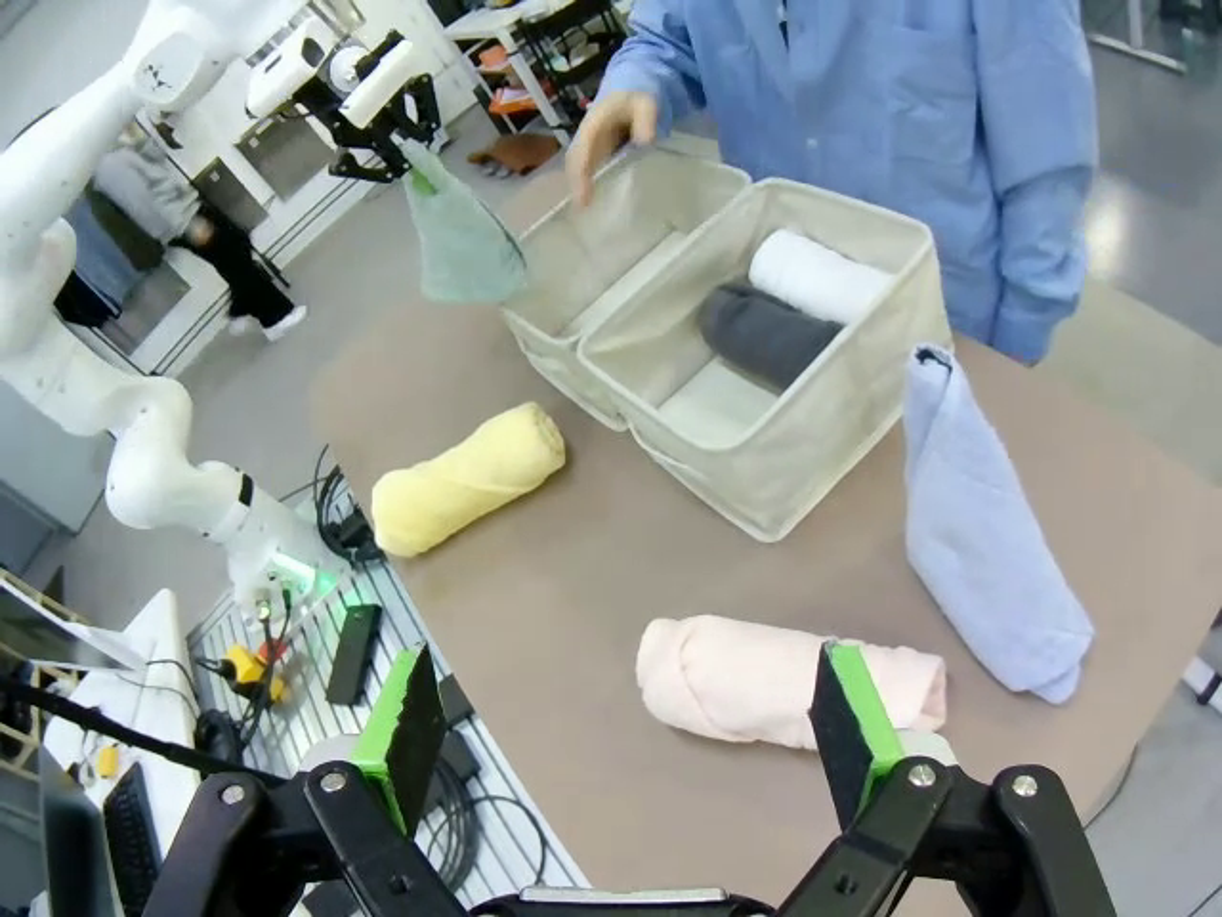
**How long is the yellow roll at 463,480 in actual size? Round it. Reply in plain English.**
Around 9 inches, longest side.

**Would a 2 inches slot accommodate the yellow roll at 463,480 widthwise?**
no

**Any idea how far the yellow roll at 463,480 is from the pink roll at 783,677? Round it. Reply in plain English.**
Roughly 16 inches in a straight line.

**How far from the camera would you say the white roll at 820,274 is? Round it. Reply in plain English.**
Approximately 24 inches.

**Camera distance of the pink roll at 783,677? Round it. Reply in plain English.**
Around 18 inches.

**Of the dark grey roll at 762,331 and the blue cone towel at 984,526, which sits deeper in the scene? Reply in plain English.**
The dark grey roll is further away.

